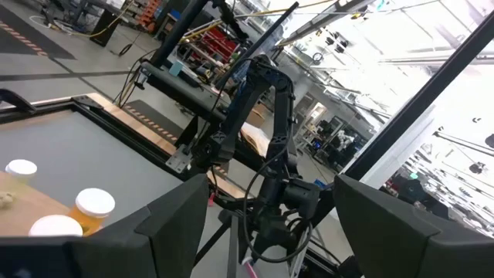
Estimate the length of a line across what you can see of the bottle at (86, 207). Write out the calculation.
Physical span ~ 4.0 cm
Edge pixels: (76, 200), (103, 219)
Span in pixels = sqrt((103 - 76)**2 + (219 - 200)**2) = 33 px
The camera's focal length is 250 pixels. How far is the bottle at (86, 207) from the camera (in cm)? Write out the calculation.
Distance = focal length * physical span / span in pixels = 250 * 4.0 / 33 = 30.3 cm
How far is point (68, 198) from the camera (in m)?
0.401
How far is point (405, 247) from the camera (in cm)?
6.4
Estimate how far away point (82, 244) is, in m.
0.038
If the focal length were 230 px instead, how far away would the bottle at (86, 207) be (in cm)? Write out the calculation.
Distance = focal length * physical span / span in pixels = 230 * 4.0 / 33 = 27.9 cm
